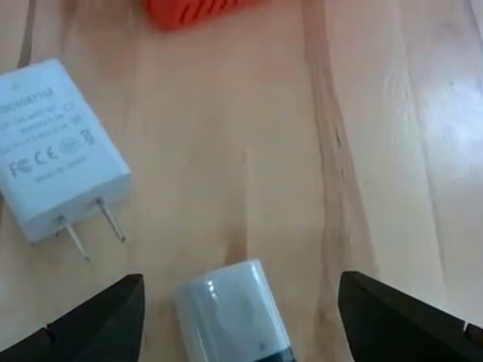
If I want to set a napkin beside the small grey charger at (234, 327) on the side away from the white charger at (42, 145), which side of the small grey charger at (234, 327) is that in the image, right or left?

right

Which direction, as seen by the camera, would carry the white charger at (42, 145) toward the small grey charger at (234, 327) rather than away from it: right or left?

right

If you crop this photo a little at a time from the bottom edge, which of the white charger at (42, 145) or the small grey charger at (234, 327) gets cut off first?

the small grey charger

